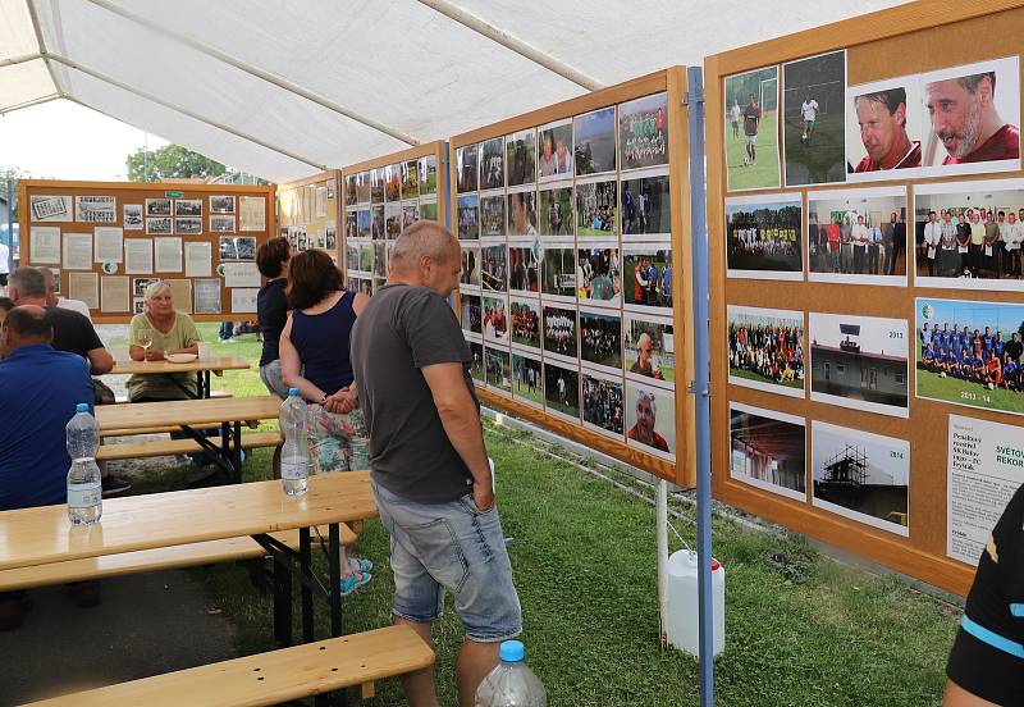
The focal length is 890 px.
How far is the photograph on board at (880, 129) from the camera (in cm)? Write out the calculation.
Edges: (887, 88), (887, 170)
True size ≈ 17.9 cm
Size in the image = 170 − 88 = 82 px
Depth = focal length × true size / size in the image = 890 × 17.9 / 82 = 194.3 cm
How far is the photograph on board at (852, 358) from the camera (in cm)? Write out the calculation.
Edges: (861, 316), (861, 410)
True size ≈ 21.8 cm
Size in the image = 410 − 316 = 94 px
Depth = focal length × true size / size in the image = 890 × 21.8 / 94 = 206.4 cm
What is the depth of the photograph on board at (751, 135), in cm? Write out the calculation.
Edges: (751, 71), (753, 189)
True size ≈ 30.6 cm
Size in the image = √((753 − 751)² + (189 − 71)²) = 118 px
Depth = focal length × true size / size in the image = 890 × 30.6 / 118 = 230.8 cm
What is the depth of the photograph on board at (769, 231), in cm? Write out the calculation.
Edges: (764, 194), (764, 278)
True size ≈ 21.5 cm
Size in the image = 278 − 194 = 84 px
Depth = focal length × true size / size in the image = 890 × 21.5 / 84 = 227.8 cm
